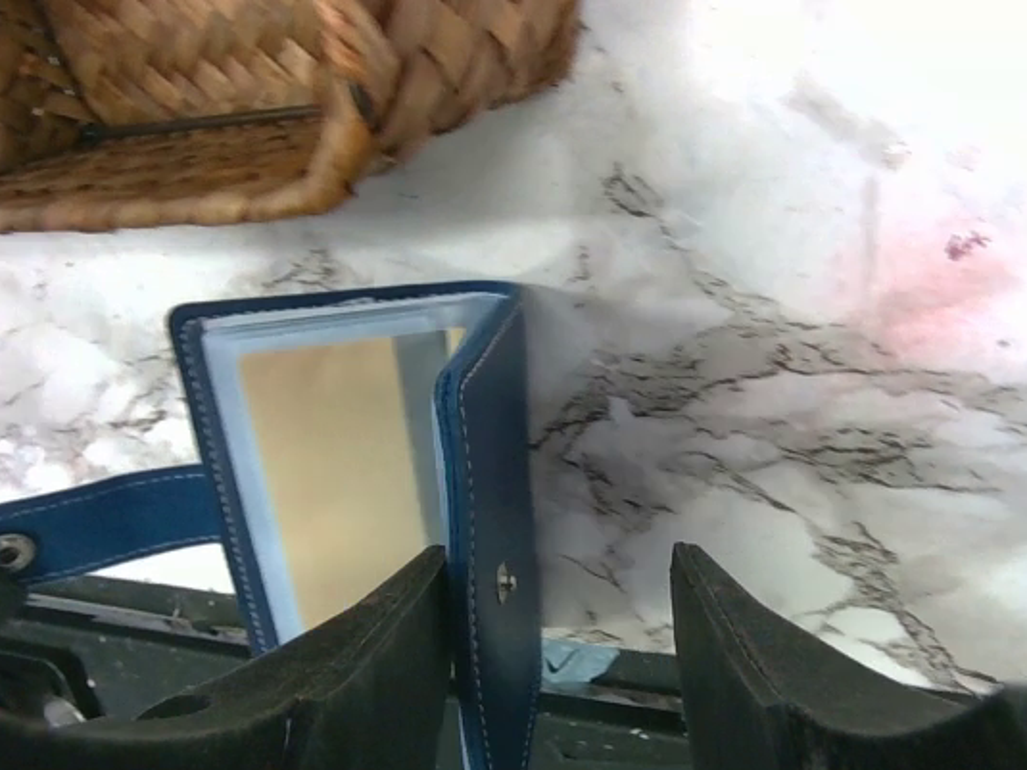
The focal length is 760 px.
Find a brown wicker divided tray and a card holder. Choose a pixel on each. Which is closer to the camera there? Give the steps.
Brown wicker divided tray: at (131, 114), depth ≈ 20.3 cm
Card holder: at (361, 421), depth ≈ 17.7 cm
Comparison: 17.7 < 20.3
Closer to the camera: card holder
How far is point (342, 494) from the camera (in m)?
0.184
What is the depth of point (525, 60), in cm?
13.6
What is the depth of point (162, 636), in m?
0.314
